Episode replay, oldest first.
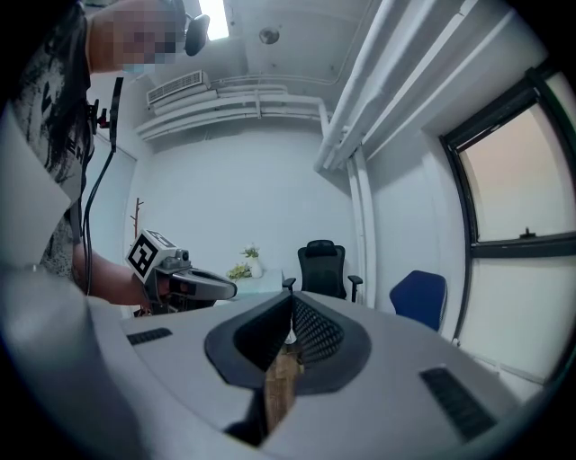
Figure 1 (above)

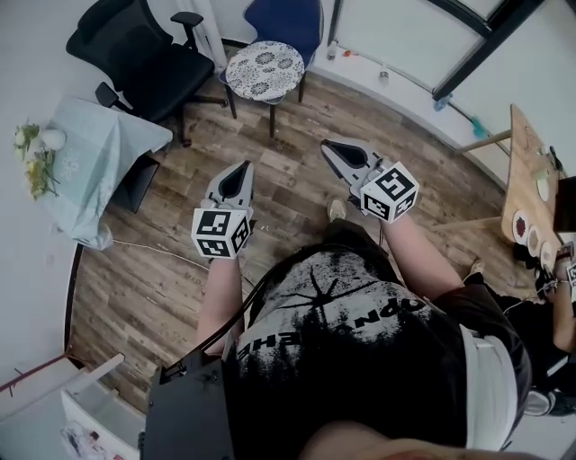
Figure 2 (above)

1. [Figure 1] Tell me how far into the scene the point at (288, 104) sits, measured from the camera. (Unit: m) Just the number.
1.48
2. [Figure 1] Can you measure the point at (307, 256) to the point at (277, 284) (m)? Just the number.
0.57
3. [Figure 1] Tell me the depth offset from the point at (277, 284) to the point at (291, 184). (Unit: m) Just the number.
0.67
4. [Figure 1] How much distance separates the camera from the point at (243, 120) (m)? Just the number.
1.80
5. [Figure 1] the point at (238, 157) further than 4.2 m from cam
No.
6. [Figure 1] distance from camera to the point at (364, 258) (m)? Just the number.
1.26
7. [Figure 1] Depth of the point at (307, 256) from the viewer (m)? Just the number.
1.50
